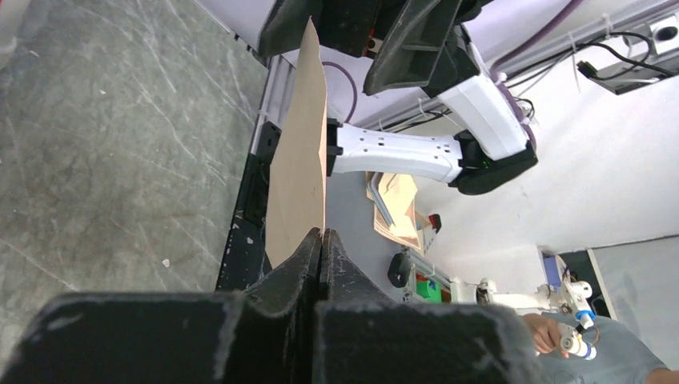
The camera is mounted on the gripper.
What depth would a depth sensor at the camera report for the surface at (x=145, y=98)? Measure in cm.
45.3

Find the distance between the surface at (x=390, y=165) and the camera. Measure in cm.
52.0

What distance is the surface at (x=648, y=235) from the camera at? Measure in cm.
206.8

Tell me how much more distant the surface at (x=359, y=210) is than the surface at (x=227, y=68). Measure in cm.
20.9

